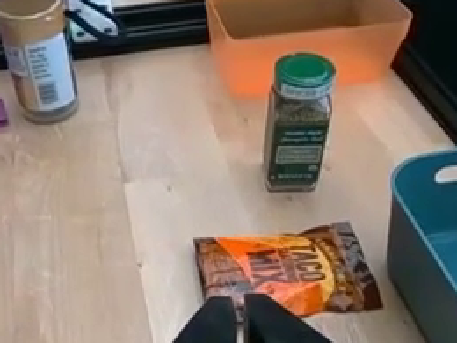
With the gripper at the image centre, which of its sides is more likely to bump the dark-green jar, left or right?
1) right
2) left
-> 1
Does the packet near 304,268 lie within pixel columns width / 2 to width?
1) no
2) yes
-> 2
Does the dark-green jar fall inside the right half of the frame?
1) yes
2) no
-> 1
